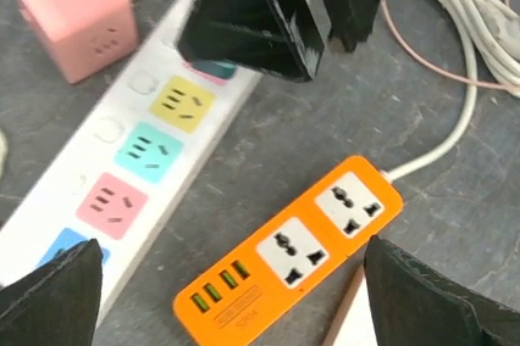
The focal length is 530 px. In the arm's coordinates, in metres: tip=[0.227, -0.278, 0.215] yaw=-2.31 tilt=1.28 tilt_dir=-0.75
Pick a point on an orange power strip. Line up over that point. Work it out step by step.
Orange power strip: at (242, 295)
Going straight down, the gripper lands at: (222, 334)
Error right in the picture ≈ 0.011 m
Error up in the picture ≈ 0.022 m
Picture right, in the arm's axes = (cos(yaw), sin(yaw)) = (cos(-2.31), sin(-2.31)) = (-0.674, -0.739)
Picture up, in the arm's axes = (-sin(yaw), cos(yaw)) = (0.739, -0.674)
Move = error right · picture right + error up · picture up = 0.011 · (-0.674, -0.739) + 0.022 · (0.739, -0.674) = (0.009, -0.023) m
New position = tip + move = (0.227, -0.278) + (0.009, -0.023) = (0.236, -0.301) m
Length of the move = √(0.009² + (-0.023)²) = 0.025 m
Lined up to begin with (within 0.02 m)? 0.025 ≥ 0.02, so no
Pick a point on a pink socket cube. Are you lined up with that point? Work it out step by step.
Pink socket cube: at (72, 3)
Going straight down, the gripper lands at: (222, 334)
Error right in the picture ≈ -0.101 m
Error up in the picture ≈ 0.203 m
Picture right, in the arm's axes = (cos(yaw), sin(yaw)) = (cos(-2.31), sin(-2.31)) = (-0.674, -0.739)
Picture up, in the arm's axes = (-sin(yaw), cos(yaw)) = (0.739, -0.674)
Move = error right · picture right + error up · picture up = -0.101 · (-0.674, -0.739) + 0.203 · (0.739, -0.674) = (0.218, -0.062) m
New position = tip + move = (0.227, -0.278) + (0.218, -0.062) = (0.445, -0.340) m
Length of the move = √(0.218² + (-0.062)²) = 0.227 m
Lined up (within 0.02 m)? 0.227 ≥ 0.02, so no
